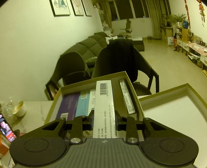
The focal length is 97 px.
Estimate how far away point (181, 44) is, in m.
1.963
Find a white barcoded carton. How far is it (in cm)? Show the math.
Pixel: (104, 103)
Opposite edges: (94, 109), (114, 109)
Apparent size = 114 − 94 = 20 px
Physical size ≈ 2.5 cm
Depth = focal length × physical size / apparent size = 97 × 2.5 / 20 = 12.1 cm
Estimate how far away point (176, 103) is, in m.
0.277
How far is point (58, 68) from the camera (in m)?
1.040
